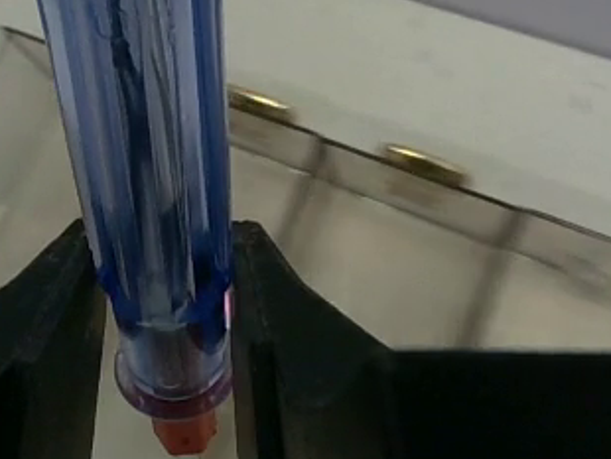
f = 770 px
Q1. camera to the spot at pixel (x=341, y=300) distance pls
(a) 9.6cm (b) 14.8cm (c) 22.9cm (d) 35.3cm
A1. (d)

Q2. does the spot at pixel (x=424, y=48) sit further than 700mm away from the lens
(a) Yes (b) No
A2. (b)

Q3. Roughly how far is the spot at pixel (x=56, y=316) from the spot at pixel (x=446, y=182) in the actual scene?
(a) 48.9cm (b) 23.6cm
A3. (b)

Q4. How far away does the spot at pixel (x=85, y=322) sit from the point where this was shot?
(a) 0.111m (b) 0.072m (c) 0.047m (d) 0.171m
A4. (a)

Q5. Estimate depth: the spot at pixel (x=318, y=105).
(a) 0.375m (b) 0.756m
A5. (a)

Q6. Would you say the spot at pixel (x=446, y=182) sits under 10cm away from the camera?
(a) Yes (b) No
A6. (b)

